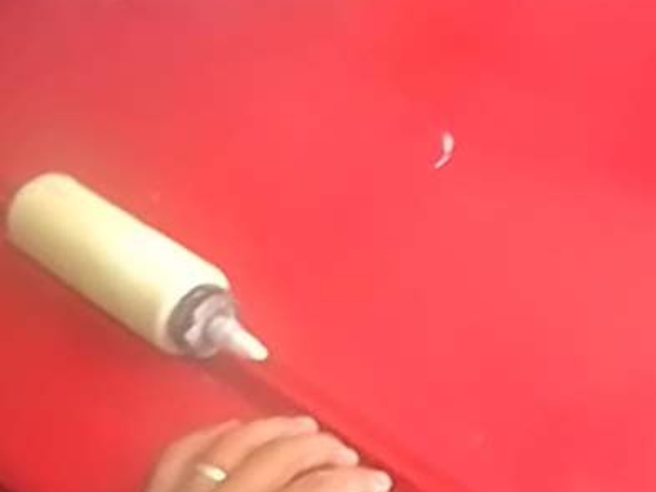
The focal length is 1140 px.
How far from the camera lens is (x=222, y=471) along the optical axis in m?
0.539

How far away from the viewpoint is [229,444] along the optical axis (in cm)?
54.9

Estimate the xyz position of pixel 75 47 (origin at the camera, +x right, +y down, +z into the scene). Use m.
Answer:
(-0.223, -0.175, 1.026)

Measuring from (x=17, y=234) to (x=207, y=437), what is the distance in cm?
20.7

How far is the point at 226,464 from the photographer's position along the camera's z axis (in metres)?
0.543

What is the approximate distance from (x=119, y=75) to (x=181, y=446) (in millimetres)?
575

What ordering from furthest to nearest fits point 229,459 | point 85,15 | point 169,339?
1. point 85,15
2. point 169,339
3. point 229,459

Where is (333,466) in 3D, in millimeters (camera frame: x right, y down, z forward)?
(2, 105, 539)

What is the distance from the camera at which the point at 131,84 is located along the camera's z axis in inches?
41.96

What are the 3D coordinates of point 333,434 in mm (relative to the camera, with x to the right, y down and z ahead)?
(3, 96, 576)

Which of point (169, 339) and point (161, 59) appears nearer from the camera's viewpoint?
point (169, 339)

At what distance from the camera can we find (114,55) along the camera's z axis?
1.041 metres

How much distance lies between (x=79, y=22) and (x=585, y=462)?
0.647m

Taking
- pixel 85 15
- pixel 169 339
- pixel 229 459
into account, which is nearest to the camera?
pixel 229 459

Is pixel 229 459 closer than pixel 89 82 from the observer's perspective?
Yes

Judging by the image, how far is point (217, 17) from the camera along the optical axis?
102.6cm

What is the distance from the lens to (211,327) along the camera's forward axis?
2.003ft

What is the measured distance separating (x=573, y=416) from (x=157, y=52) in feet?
2.017

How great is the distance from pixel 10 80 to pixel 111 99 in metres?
0.090

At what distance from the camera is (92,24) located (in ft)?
3.319

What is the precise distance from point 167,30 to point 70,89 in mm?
107

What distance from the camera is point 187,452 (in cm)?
55.3

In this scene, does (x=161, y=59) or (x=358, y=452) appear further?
(x=161, y=59)
